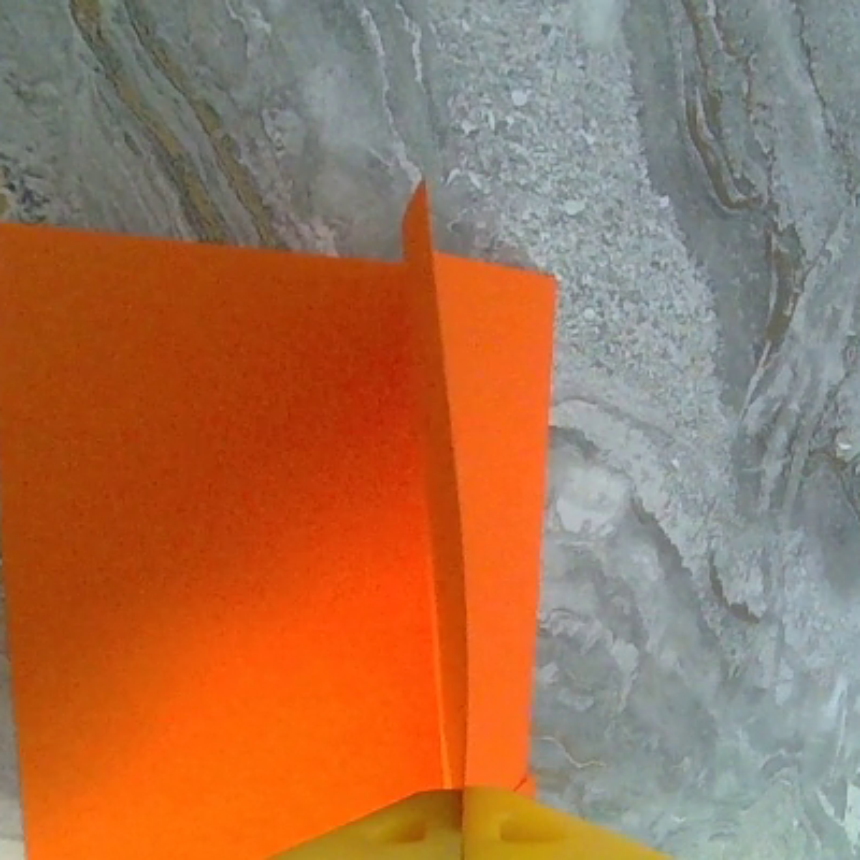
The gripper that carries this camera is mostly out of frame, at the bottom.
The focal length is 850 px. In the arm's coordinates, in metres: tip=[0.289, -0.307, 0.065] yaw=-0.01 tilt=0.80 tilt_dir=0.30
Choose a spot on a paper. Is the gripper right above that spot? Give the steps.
Paper: at (220, 536)
Spot straight below the gripper: (238, 705)
Error right in the picture ≈ -0.001 m
Error up in the picture ≈ 0.027 m
Picture right, in the arm's axes = (cos(yaw), sin(yaw)) = (cos(-0.01), sin(-0.01)) = (1.000, -0.010)
Picture up, in the arm's axes = (-sin(yaw), cos(yaw)) = (0.010, 1.000)
Move = error right × picture right + error up × picture up = -0.001 × (1.000, -0.010) + 0.027 × (0.010, 1.000) = (-0.001, 0.027) m
Target = tip + move = (0.289, -0.307) + (-0.001, 0.027) = (0.288, -0.280) m
Length of the move = √((-0.001)² + 0.027²) = 0.027 m
Lined up (within 0.02 m)? 0.027 ≥ 0.02, so no
